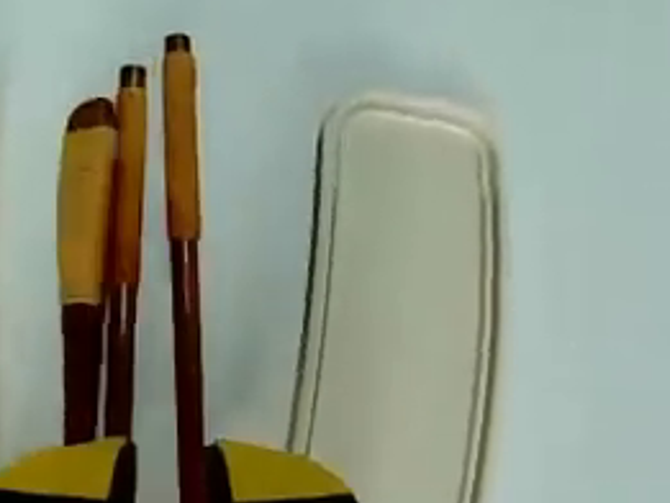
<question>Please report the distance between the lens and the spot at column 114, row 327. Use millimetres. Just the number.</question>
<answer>123</answer>
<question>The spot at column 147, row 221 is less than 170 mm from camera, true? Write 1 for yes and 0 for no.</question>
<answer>1</answer>
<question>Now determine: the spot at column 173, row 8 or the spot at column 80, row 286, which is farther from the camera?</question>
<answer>spot at column 173, row 8</answer>
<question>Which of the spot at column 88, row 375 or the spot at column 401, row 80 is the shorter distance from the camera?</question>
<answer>spot at column 88, row 375</answer>
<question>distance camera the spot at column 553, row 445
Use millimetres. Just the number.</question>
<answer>148</answer>
